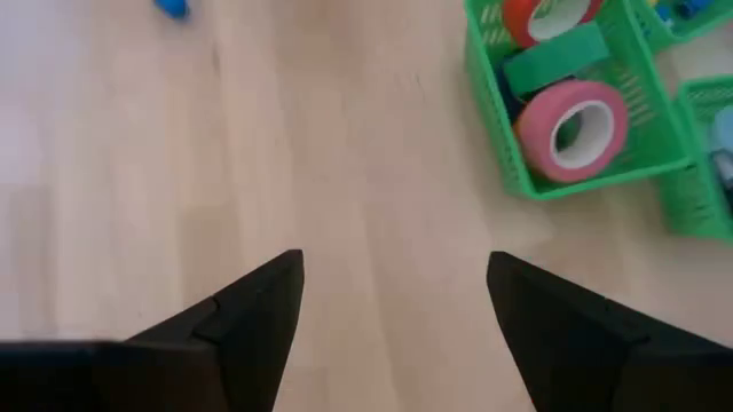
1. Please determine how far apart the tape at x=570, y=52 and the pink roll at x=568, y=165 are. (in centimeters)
The distance is about 7.0 cm.
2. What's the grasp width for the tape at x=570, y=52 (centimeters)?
I'd put it at 2.5 cm.
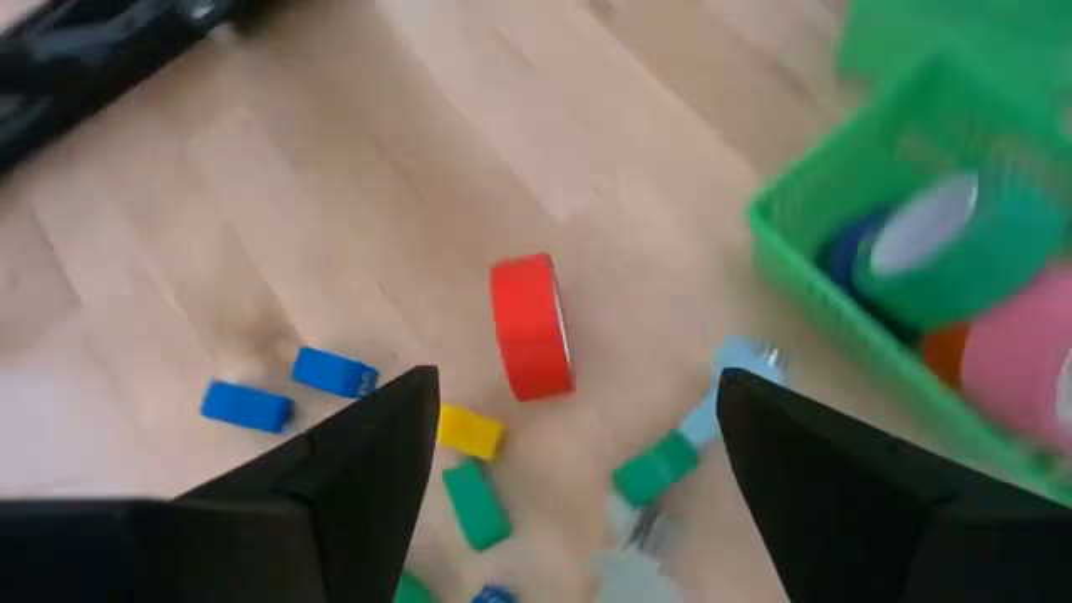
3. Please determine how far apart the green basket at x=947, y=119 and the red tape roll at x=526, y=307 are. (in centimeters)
The distance is about 19.9 cm.
